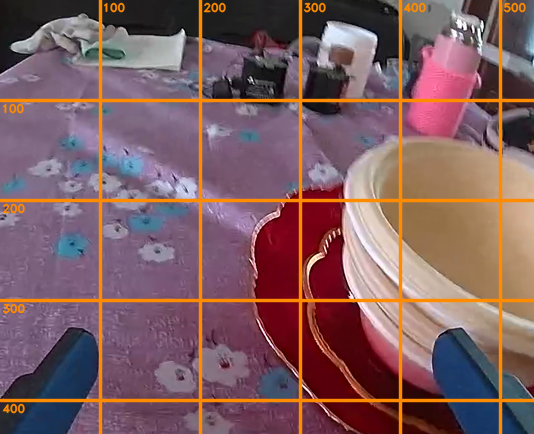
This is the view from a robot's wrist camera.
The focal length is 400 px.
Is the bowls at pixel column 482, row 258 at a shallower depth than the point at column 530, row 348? No
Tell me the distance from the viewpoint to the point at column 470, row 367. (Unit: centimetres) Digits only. 8.3
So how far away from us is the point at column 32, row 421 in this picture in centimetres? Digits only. 6.7
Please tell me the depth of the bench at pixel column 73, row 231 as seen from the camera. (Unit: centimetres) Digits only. 23.9
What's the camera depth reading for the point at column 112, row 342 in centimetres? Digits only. 18.1
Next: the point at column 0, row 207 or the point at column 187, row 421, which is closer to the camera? point at column 187, row 421
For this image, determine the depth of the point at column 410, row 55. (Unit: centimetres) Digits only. 179.2
